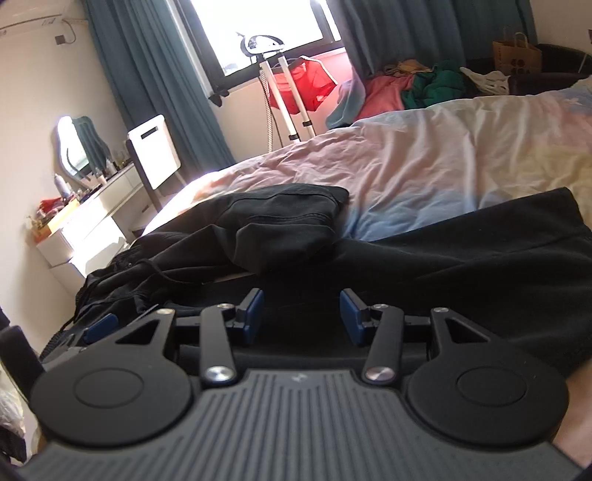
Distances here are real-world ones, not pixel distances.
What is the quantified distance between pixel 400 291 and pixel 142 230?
1.638m

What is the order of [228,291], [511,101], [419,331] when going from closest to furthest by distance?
[419,331]
[228,291]
[511,101]

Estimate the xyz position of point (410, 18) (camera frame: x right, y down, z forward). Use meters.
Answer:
(0.635, -1.235, 1.166)

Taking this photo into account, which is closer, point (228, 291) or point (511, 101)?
point (228, 291)

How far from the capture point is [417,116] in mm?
594

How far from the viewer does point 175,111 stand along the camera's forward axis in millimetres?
1661

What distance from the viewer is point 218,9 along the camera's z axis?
139.7 cm

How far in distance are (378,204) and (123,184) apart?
1468mm

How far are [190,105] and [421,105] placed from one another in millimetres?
1434

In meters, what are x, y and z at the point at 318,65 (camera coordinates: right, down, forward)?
(0.081, -0.801, 1.177)

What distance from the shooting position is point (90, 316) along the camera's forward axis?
36.9 cm

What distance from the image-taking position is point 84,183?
133.6 centimetres

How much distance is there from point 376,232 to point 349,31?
1.300 m

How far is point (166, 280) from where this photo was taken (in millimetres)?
388

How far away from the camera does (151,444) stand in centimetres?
3.1

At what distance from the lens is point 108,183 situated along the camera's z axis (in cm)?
121.8

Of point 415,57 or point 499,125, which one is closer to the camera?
point 499,125
